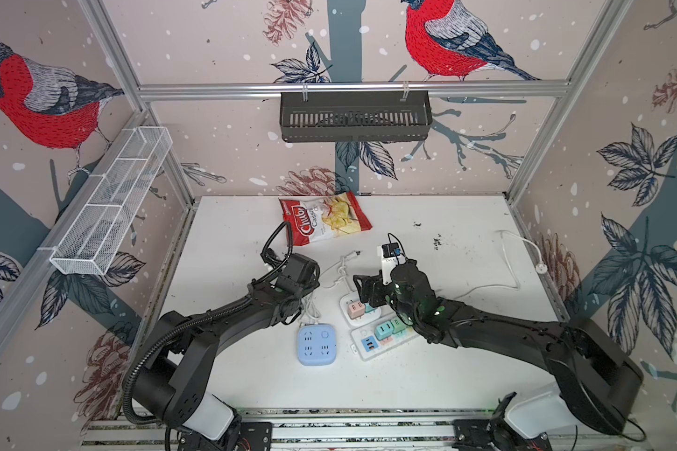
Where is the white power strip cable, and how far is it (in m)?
(541, 268), 1.017 m
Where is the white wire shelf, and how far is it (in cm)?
(140, 155), 92.0 cm
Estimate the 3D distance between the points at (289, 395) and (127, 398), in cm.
49.8
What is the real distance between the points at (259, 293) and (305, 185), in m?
0.664
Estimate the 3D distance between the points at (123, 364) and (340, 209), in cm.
75.7
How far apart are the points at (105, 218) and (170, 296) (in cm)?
32.1
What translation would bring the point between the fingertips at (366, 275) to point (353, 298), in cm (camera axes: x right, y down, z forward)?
-2.9, 7.5, 7.7
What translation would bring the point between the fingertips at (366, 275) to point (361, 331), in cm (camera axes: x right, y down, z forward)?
-1.2, 14.7, 1.7
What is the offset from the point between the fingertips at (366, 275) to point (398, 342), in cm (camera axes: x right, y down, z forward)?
8.2, 16.9, 0.0
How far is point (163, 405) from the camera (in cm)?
43.4
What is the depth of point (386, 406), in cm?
80.4
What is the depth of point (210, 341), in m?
0.456
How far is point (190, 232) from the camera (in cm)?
114.9
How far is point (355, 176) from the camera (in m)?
1.218
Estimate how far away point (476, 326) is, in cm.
57.6
